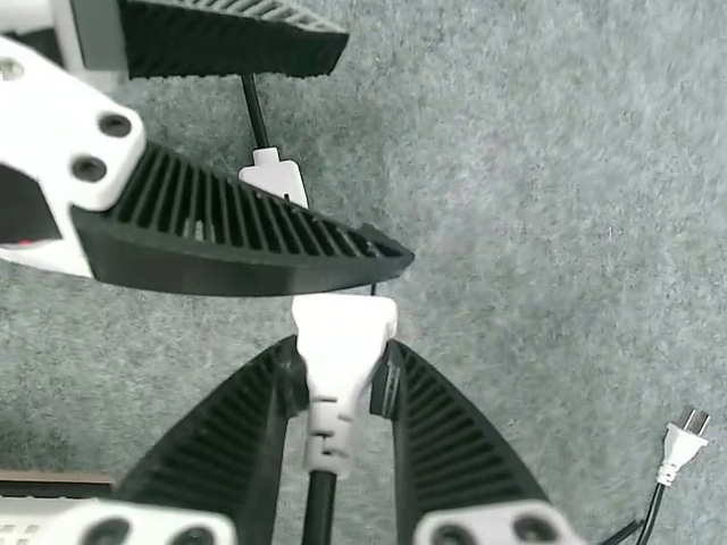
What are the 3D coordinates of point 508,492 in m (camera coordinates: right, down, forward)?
(0.022, 0.036, 0.084)

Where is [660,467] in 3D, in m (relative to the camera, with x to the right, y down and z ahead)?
(0.191, 0.129, 0.341)

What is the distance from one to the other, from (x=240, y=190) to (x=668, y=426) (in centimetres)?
33.6

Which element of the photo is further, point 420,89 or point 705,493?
point 705,493

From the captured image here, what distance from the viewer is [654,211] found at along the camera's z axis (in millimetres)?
305

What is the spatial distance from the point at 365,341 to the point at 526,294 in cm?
19.4

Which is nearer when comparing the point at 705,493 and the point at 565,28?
the point at 565,28

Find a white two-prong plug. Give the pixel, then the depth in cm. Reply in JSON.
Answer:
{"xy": [342, 324], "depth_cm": 12.5}

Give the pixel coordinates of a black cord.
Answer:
(274, 175)

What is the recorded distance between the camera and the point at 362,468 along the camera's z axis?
29.4cm

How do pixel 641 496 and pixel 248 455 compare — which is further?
pixel 641 496

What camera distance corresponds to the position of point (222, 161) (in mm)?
247

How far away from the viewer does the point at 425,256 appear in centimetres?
27.7

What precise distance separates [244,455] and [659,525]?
366 millimetres

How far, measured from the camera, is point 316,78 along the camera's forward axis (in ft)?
0.815

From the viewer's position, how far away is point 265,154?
24.4 cm

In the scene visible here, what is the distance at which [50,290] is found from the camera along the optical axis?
0.246 metres

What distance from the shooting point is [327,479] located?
4.39 inches

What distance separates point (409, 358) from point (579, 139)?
0.706ft
